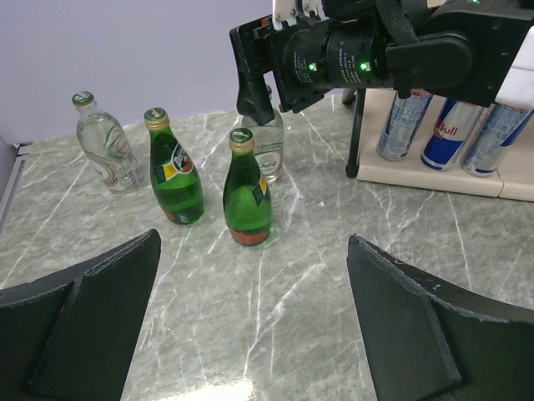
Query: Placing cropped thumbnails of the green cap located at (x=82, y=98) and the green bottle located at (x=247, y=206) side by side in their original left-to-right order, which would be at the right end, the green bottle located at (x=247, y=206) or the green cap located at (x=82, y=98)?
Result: The green bottle
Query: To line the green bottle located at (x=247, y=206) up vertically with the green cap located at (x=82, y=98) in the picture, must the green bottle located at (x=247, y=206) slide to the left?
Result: Yes
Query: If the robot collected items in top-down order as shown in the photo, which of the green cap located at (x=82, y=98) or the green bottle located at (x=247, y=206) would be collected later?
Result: The green bottle
